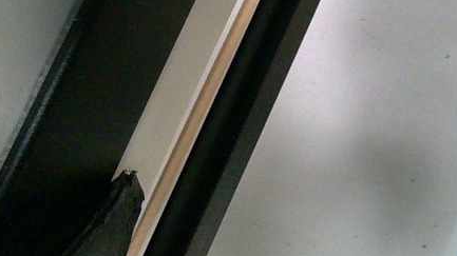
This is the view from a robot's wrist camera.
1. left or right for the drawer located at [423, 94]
right
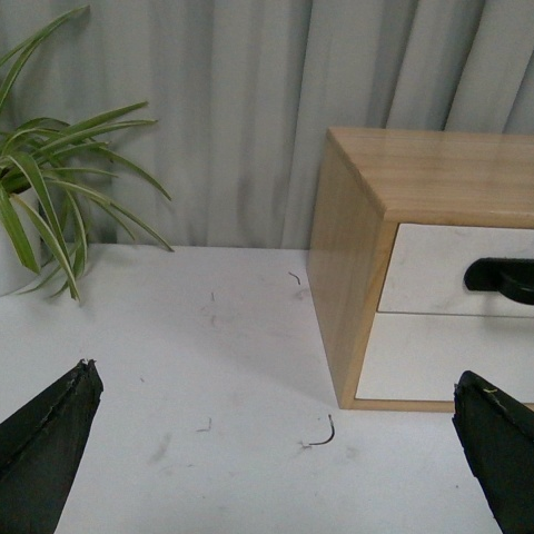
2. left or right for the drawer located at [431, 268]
right
